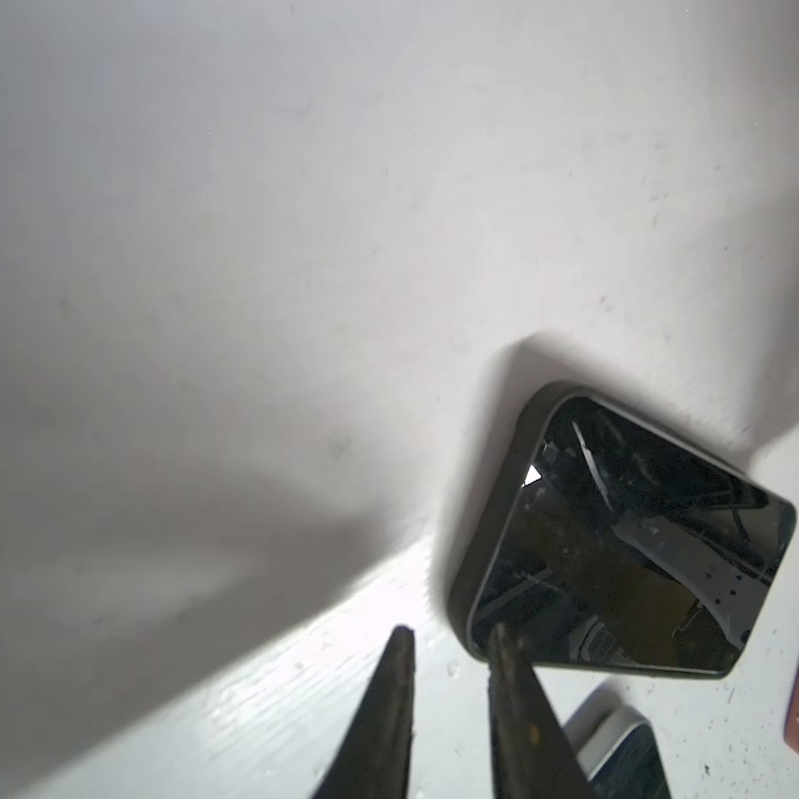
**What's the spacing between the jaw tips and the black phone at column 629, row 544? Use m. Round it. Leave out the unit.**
0.07

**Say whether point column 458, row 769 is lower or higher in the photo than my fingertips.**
lower

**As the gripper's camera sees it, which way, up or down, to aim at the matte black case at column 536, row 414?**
up

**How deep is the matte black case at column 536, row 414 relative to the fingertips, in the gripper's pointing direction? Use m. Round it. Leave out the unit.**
0.04

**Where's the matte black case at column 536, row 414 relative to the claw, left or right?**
right

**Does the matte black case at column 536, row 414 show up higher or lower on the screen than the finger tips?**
higher

